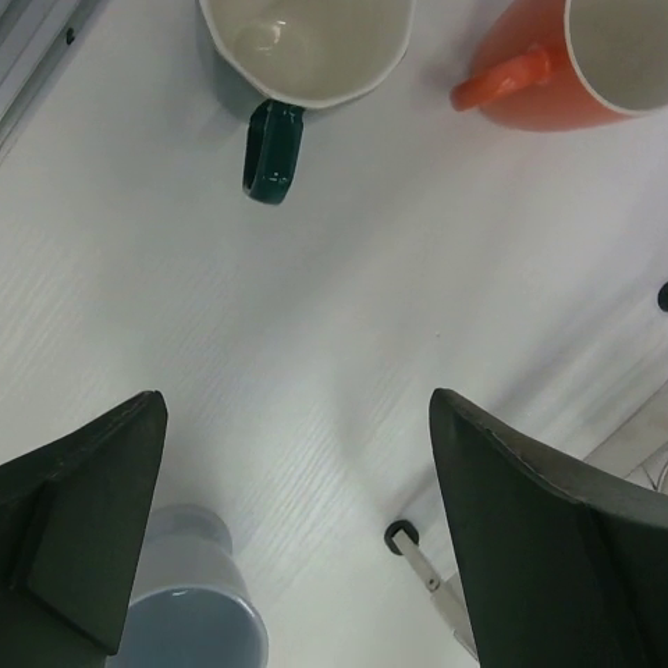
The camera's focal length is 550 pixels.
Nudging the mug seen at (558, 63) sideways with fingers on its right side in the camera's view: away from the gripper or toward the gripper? toward the gripper
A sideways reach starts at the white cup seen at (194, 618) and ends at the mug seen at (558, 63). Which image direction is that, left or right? right
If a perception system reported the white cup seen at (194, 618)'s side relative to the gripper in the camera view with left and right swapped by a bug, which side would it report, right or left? right
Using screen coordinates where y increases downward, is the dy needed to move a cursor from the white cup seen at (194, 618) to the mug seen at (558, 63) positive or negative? negative
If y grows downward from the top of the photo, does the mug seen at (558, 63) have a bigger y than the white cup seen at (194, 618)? no
